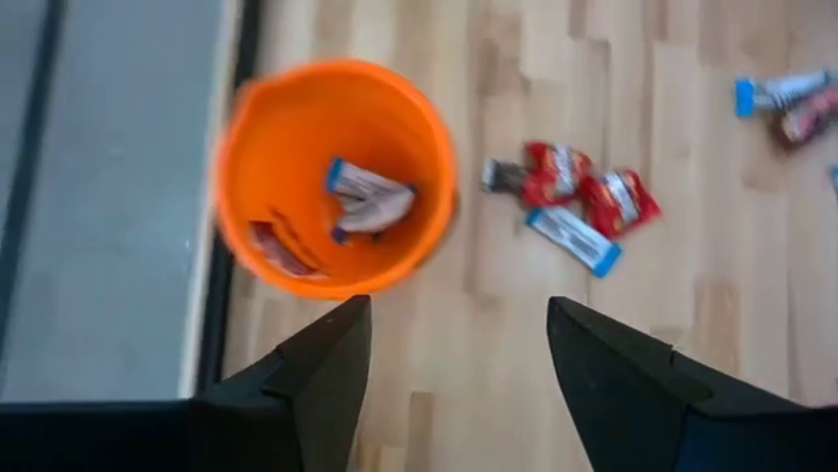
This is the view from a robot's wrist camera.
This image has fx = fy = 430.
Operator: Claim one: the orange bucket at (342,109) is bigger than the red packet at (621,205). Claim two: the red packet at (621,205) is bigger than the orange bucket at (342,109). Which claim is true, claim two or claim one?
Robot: Claim one
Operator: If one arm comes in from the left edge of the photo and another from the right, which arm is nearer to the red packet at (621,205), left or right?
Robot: Right
